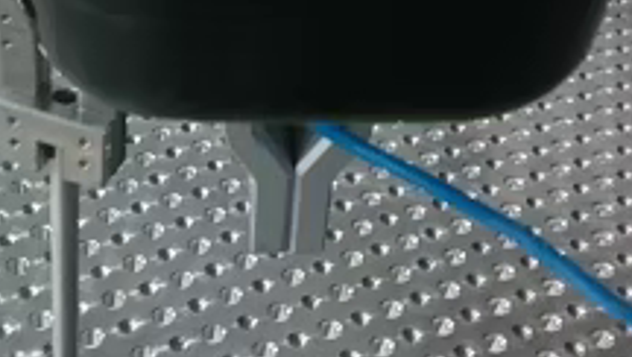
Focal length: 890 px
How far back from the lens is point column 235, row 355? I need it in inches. About 12.7 in
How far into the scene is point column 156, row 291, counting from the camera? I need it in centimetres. About 33.7 cm
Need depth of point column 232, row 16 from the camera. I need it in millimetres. About 83 mm
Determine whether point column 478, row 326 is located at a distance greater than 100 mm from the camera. Yes
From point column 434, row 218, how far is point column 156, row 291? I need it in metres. About 0.131 m
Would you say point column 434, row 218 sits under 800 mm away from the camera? Yes
